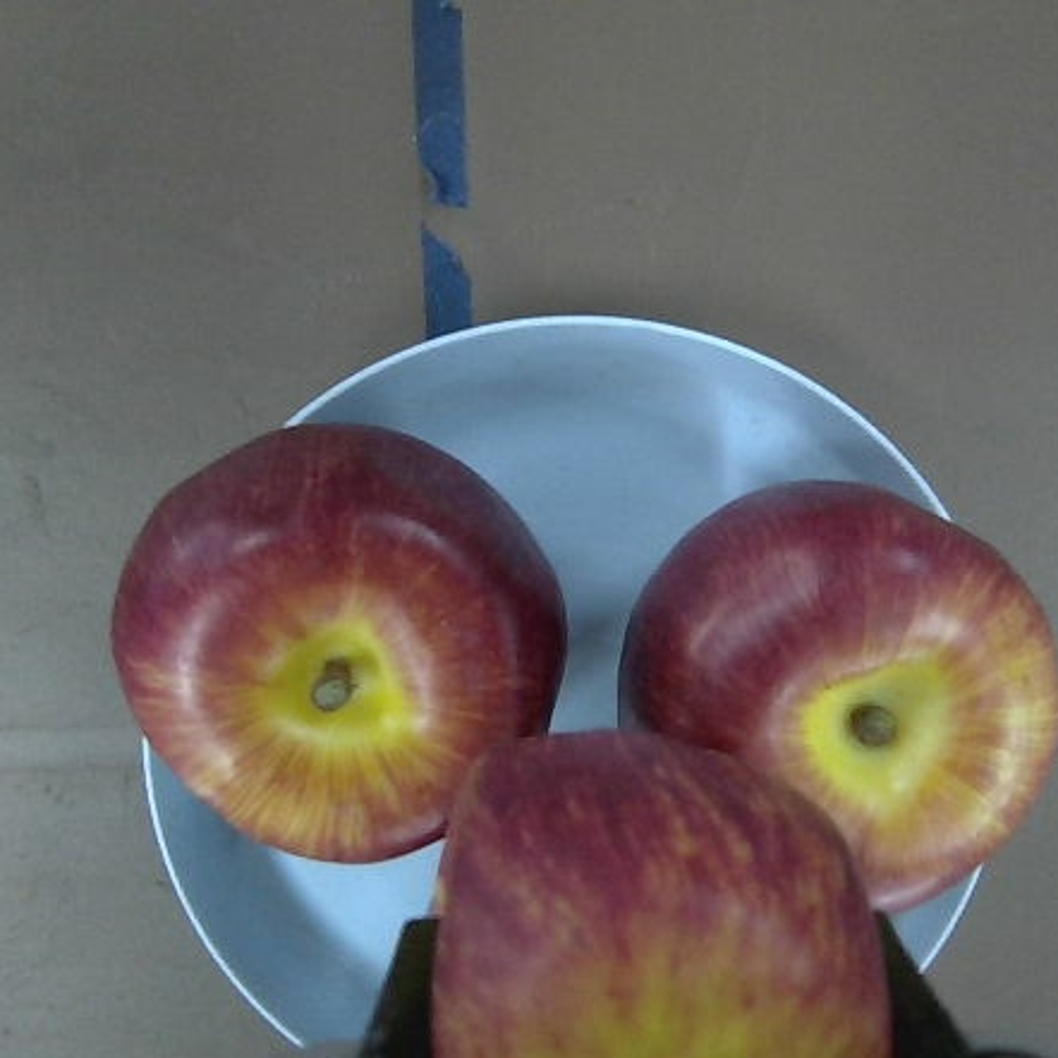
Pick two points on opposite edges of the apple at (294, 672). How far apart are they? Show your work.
Actual size ≈ 7.0 cm
Edge pixels: (187, 782), (482, 481)
Apparent size = √((482 - 187)² + (782 - 481)²) = 421 px
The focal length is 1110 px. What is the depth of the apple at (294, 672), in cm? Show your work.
Depth = focal length × actual size / apparent size = 1110 × 7.0 / 421 = 18.5 cm
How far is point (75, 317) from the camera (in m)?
0.234
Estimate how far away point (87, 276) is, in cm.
23.2
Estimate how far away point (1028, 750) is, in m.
0.179
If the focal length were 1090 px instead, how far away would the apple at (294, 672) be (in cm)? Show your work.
Depth = focal length × actual size / apparent size = 1090 × 7.0 / 421 = 18.1 cm
